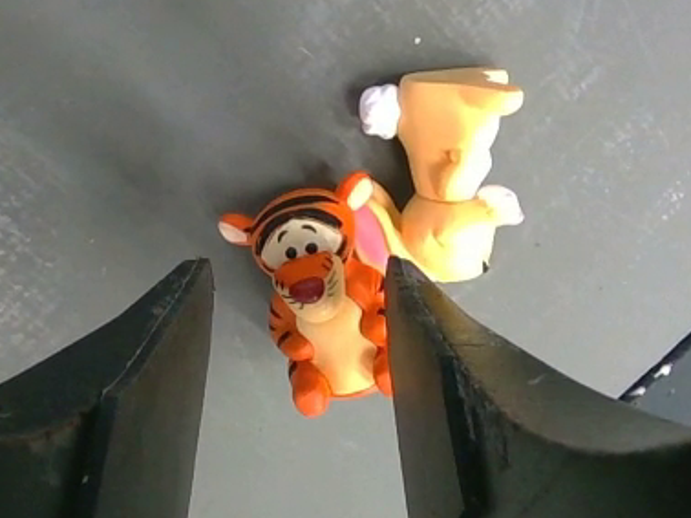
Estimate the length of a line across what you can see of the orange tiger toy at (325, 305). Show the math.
True span: about 4.7 cm
Edge pixels: (292, 193), (353, 396)
Span in pixels = sqrt((353 - 292)^2 + (396 - 193)^2) = 212 px
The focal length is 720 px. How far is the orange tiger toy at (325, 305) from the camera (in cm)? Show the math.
Depth = focal length * true span / span in pixels = 720 * 4.7 / 212 = 16.0 cm
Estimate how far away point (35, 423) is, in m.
0.068
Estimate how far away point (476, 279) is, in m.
0.189
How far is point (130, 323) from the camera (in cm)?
10.8
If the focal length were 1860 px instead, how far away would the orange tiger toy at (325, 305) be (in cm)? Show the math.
Depth = focal length * true span / span in pixels = 1860 * 4.7 / 212 = 41.2 cm
